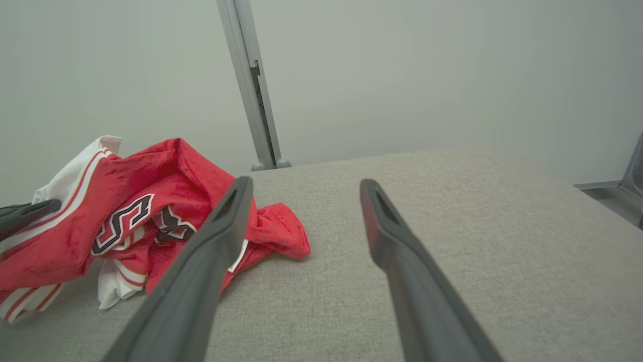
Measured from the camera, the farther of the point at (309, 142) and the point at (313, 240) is the point at (309, 142).
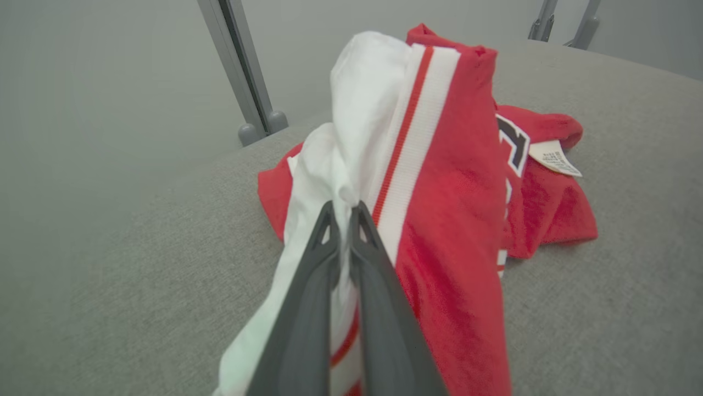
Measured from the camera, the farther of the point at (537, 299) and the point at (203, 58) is the point at (203, 58).
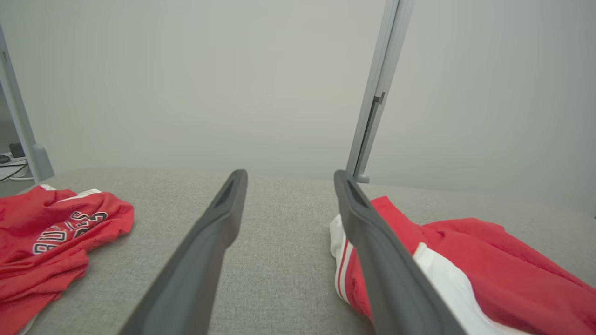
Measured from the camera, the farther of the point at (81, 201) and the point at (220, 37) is the point at (220, 37).
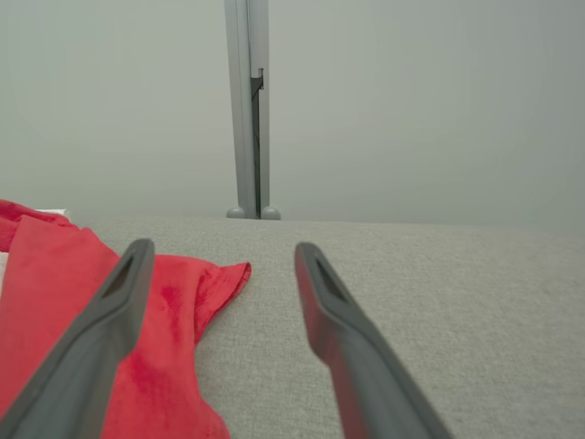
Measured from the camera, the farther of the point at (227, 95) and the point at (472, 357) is the point at (227, 95).
